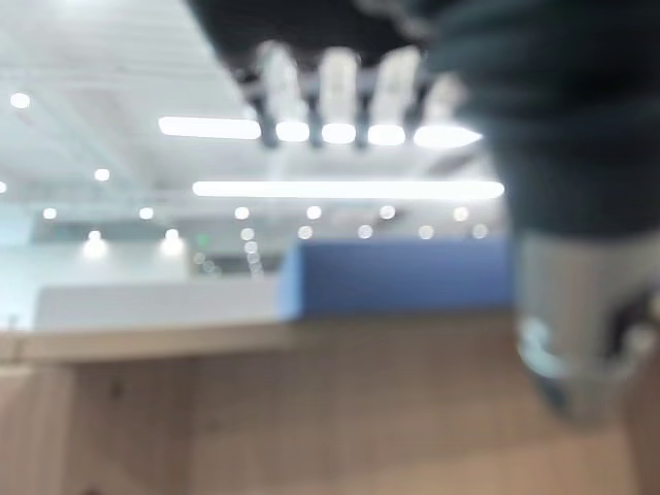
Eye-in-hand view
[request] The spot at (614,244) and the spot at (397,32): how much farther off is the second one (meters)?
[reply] 0.023 metres
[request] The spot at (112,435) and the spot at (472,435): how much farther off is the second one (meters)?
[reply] 0.205 metres
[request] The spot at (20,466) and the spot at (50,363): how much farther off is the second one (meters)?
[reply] 0.025 metres
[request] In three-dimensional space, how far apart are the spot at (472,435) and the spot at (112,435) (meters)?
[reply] 0.386 metres
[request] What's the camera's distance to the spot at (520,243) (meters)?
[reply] 0.066 metres
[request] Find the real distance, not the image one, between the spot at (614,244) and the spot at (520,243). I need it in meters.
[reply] 0.015 metres
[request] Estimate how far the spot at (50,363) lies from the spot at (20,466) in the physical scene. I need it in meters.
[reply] 0.046 metres
